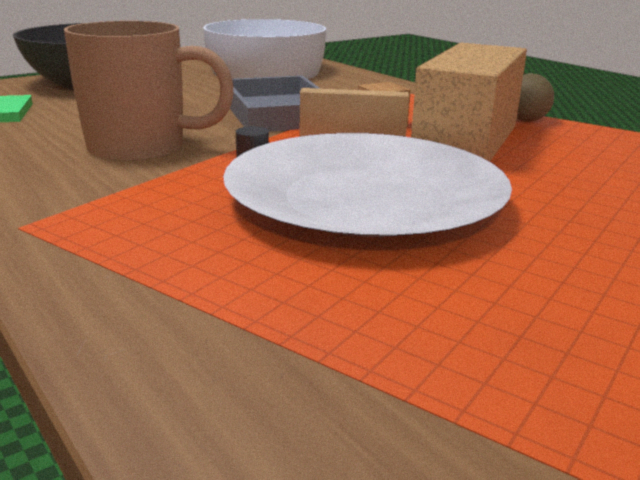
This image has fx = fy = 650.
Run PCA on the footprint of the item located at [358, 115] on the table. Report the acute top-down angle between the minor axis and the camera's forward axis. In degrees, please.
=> about 5 degrees
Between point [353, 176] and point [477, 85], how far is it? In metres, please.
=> about 0.109m
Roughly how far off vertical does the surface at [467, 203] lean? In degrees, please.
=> about 69 degrees
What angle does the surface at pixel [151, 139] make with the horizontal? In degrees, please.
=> about 85 degrees
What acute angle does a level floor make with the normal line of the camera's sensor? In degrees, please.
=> about 26 degrees
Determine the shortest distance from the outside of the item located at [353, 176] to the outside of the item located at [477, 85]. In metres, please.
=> about 0.008m
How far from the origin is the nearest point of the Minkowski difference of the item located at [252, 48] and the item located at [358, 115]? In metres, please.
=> about 0.210m
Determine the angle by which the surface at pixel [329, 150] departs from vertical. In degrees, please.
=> about 69 degrees
